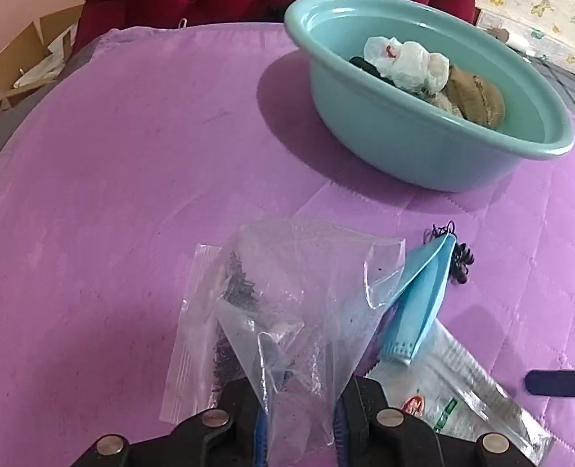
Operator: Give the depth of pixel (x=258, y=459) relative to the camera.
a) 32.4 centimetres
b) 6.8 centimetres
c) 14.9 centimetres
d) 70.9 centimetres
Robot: b
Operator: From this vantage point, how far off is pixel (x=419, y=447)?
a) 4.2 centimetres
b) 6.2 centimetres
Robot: b
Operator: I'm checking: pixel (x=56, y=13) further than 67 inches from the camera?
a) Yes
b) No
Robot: b
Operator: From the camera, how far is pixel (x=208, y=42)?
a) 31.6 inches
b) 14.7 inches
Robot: b
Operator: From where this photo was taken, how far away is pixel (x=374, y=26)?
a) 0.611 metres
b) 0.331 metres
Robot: b
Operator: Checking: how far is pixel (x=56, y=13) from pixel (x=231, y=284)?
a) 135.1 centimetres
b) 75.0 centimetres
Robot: a
